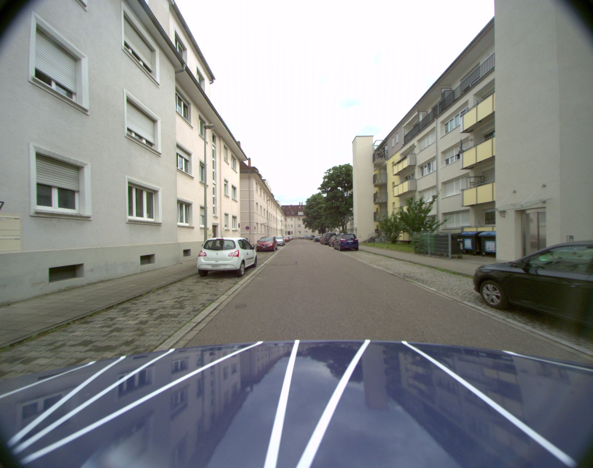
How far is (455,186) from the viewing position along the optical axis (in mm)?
17509

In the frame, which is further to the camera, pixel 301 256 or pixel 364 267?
pixel 301 256

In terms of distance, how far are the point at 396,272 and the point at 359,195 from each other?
78.9ft

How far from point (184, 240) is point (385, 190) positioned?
29.4 metres

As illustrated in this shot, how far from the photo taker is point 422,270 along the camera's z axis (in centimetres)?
896

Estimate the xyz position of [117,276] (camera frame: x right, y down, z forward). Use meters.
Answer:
(-6.00, 1.32, 6.92)

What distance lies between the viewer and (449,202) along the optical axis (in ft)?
58.5

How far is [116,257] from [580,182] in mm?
15816

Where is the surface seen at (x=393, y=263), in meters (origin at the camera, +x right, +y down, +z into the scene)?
(5.14, 1.46, 11.20)

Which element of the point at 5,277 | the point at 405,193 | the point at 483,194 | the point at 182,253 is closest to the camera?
the point at 5,277

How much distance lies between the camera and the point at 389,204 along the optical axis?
29525 millimetres

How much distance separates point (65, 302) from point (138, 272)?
9.50 feet

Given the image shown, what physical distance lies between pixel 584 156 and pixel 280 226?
6247 centimetres

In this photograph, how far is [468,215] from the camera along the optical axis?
16.2m

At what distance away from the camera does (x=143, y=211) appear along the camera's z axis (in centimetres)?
851

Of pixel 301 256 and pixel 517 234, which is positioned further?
pixel 301 256

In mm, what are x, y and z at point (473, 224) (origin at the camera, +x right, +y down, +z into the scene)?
(13030, -913, 15429)

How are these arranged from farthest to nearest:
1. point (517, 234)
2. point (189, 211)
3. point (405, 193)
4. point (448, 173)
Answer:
point (405, 193) > point (448, 173) > point (189, 211) > point (517, 234)

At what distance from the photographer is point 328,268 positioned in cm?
1001

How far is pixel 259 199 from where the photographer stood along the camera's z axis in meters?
32.7

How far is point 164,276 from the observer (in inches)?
323

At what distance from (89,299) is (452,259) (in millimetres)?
14827

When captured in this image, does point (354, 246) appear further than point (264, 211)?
No
